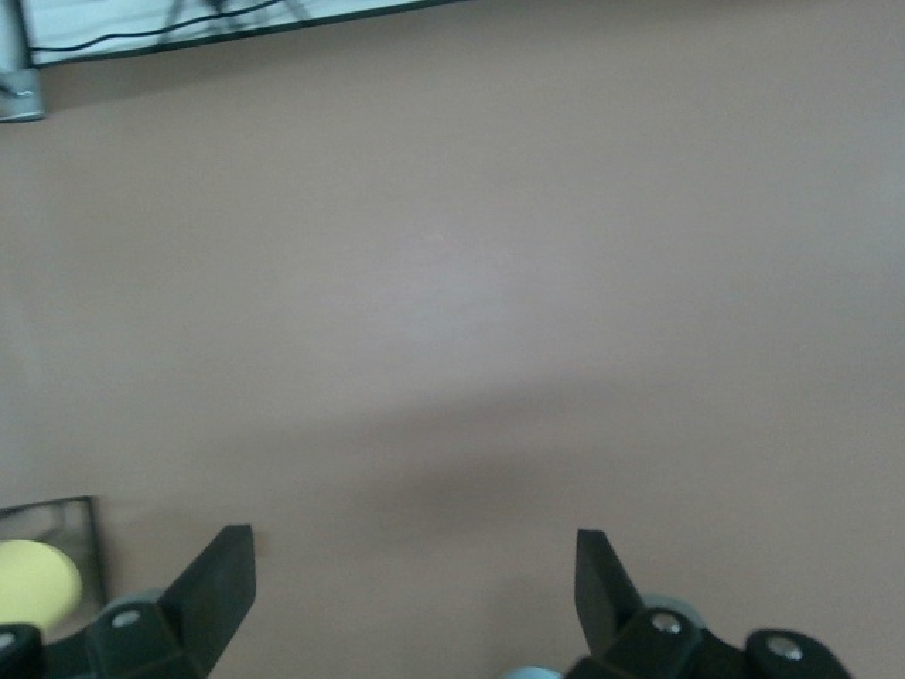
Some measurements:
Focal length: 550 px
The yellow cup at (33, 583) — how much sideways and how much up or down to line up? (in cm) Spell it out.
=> Thirty centimetres to the left and fifteen centimetres down.
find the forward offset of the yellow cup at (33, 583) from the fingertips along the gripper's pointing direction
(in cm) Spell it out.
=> Twenty-two centimetres.
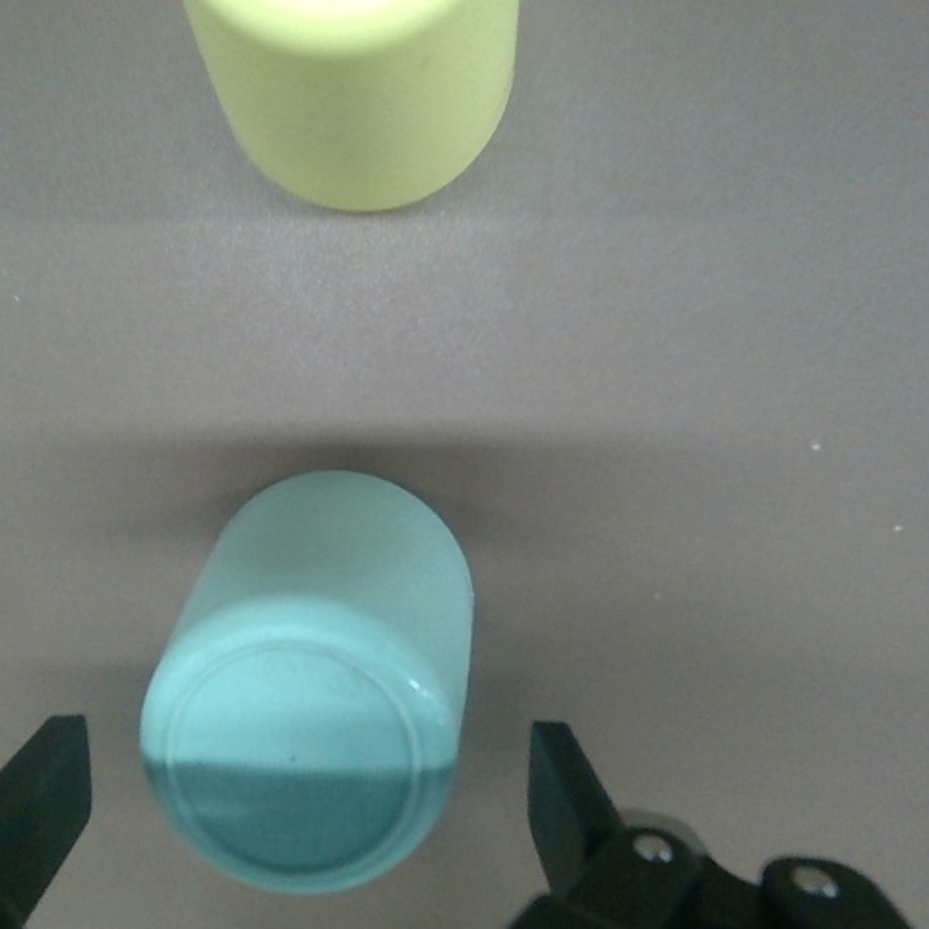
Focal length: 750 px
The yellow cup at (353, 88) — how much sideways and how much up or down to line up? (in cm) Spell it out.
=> One centimetre to the right and thirteen centimetres up.
